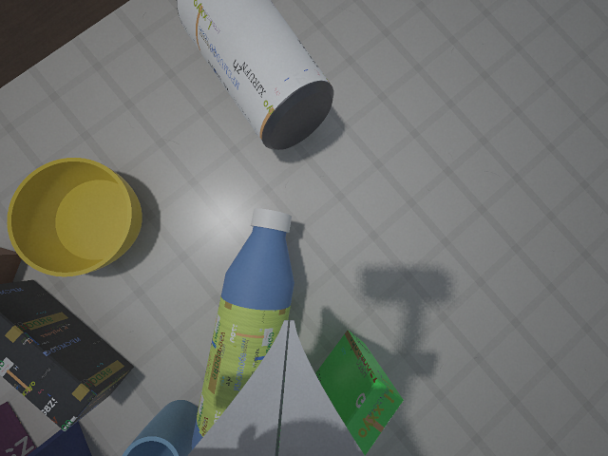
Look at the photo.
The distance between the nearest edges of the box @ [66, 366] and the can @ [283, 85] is 21 cm.
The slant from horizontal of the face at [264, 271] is 24 degrees.
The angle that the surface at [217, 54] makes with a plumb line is 33 degrees.
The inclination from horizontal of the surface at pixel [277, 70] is 7 degrees.
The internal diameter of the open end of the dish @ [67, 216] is 9 cm.
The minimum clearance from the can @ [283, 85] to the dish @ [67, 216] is 11 cm.
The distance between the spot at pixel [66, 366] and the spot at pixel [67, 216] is 12 cm.
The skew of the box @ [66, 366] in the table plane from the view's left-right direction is 39 degrees.
